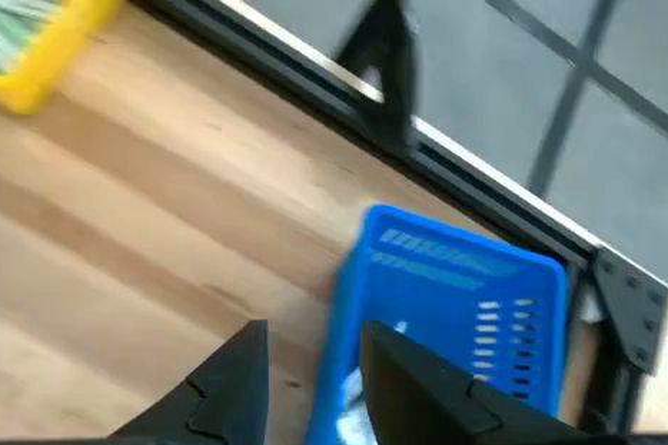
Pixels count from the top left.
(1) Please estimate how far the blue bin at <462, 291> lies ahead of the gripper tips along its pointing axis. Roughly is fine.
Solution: Projected onto the approach axis, the distance from the fingertips to the blue bin at <462, 291> comes to 15 centimetres.
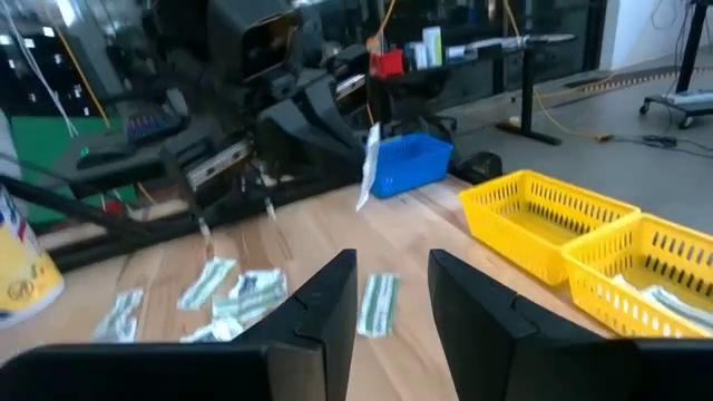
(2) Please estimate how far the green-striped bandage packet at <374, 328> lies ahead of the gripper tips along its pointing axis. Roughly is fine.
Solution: Projected onto the approach axis, the distance from the fingertips to the green-striped bandage packet at <374, 328> comes to 19 centimetres.
